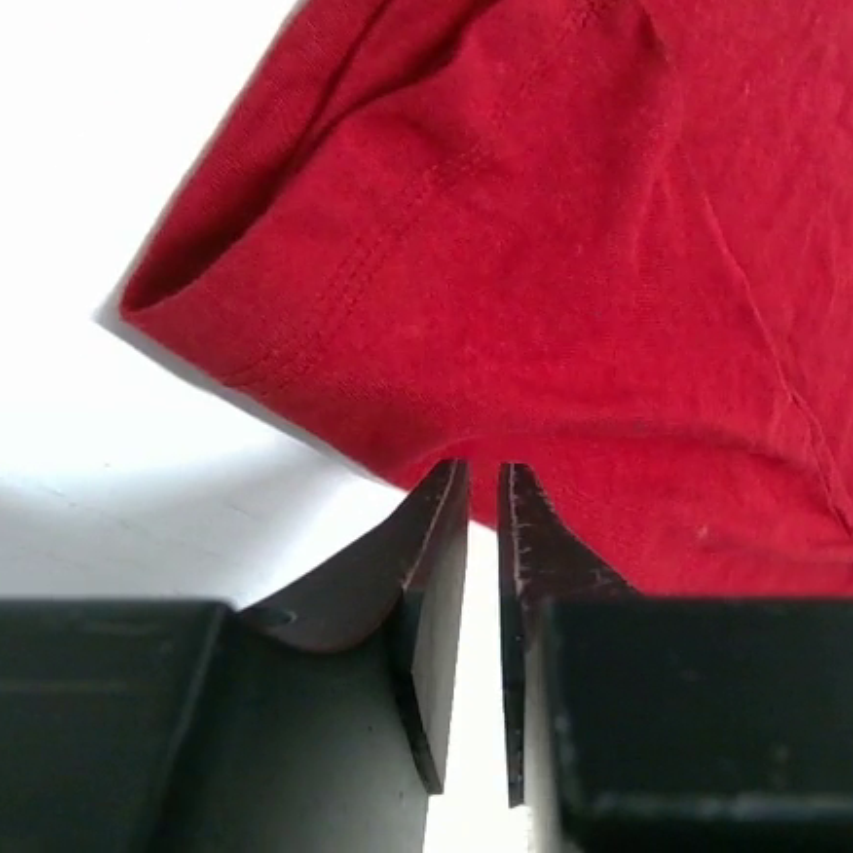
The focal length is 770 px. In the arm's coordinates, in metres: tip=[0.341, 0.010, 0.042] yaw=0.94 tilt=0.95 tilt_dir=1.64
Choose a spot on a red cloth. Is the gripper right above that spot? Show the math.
Red cloth: at (672, 215)
Where the gripper would land: (392, 440)
Gap right in the image ≈ 0.101 m
Gap up in the image ≈ 0.040 m
Image right, in the arm's axes = (cos(yaw), sin(yaw)) = (cos(0.94), sin(0.94)) = (0.590, 0.808)
Image up, in the arm's axes = (-sin(yaw), cos(yaw)) = (-0.808, 0.590)
Move = gap right · image right + gap up · image up = 0.101 · (0.590, 0.808) + 0.040 · (-0.808, 0.590) = (0.027, 0.105) m
Goal = tip + move = (0.341, 0.010) + (0.027, 0.105) = (0.368, 0.115) m
Length of the move = √(0.027² + 0.105²) = 0.108 m
Lined up (within 0.02 m)? 0.108 ≥ 0.02, so no
